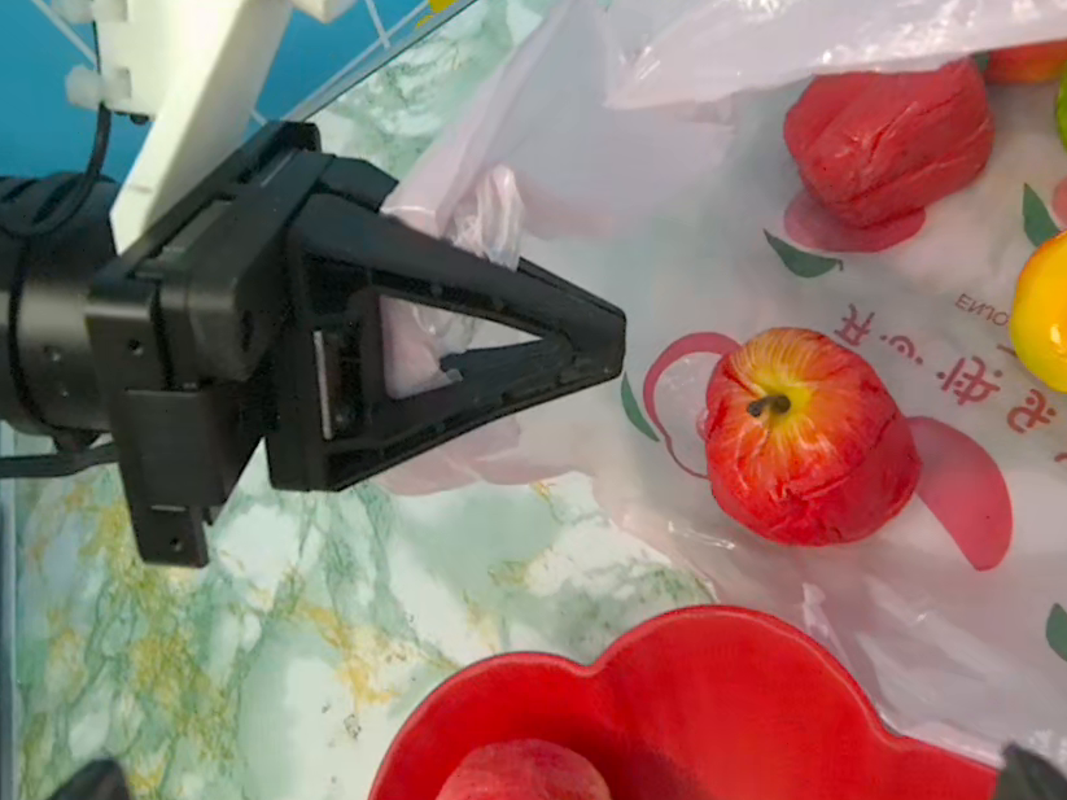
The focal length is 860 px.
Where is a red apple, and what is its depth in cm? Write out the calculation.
Pixel: (812, 450)
Opposite edges: (715, 497), (886, 389)
Size in pixels = sqrt((886 - 715)^2 + (497 - 389)^2) = 202 px
Actual size ≈ 6.3 cm
Depth = focal length * actual size / size in pixels = 860 * 6.3 / 202 = 26.8 cm
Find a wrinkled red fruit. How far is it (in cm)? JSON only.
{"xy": [890, 143], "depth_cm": 33.9}
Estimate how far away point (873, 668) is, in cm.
28.4
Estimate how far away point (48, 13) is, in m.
0.543
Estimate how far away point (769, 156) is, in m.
0.410
